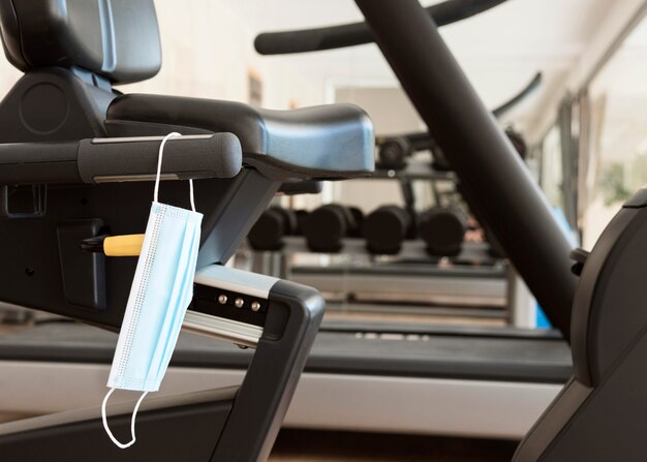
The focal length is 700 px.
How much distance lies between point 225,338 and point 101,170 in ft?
0.79

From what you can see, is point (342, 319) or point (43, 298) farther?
point (342, 319)

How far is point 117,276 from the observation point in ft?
2.83

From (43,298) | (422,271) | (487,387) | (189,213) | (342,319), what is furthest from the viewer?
(422,271)

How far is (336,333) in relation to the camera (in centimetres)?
218

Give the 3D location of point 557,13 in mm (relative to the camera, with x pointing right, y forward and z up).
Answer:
(1500, 4480, 1391)

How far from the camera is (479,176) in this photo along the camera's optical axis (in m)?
1.22

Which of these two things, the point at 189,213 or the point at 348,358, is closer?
the point at 189,213

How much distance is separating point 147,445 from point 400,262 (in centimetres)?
475

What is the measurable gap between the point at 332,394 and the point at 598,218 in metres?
4.57

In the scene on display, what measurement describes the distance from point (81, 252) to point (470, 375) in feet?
3.21

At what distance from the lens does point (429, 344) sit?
1911mm

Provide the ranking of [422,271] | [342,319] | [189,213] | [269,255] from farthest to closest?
[422,271] → [269,255] → [342,319] → [189,213]

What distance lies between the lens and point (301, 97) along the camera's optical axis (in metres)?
4.02

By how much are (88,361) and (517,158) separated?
1.08m

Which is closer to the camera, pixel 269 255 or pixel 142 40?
pixel 142 40

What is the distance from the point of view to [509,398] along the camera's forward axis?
1.52 metres

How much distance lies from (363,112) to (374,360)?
0.79 m

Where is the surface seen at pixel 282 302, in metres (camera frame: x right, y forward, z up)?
(-0.05, 0.82, -0.08)

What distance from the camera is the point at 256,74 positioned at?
4.32 metres

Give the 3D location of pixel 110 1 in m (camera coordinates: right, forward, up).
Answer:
(-0.28, 0.93, 0.31)

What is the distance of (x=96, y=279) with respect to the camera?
849 millimetres

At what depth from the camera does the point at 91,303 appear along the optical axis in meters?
0.85
